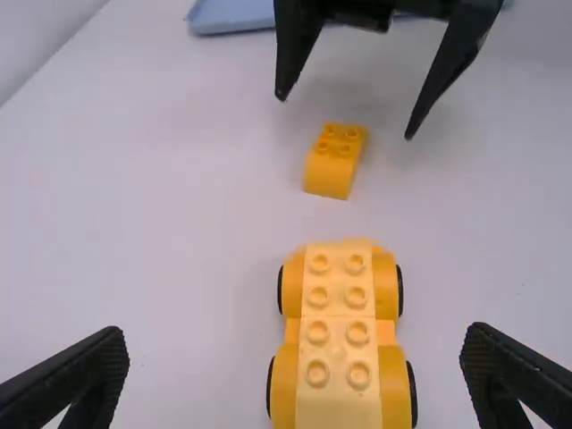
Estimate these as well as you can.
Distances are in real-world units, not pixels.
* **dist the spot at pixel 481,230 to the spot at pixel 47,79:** 19.0 inches
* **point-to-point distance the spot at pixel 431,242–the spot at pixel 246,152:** 6.1 inches
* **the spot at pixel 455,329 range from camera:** 6.9 inches
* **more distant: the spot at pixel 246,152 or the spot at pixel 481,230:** the spot at pixel 246,152
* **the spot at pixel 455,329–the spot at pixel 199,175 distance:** 7.9 inches
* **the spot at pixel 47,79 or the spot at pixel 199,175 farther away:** the spot at pixel 47,79
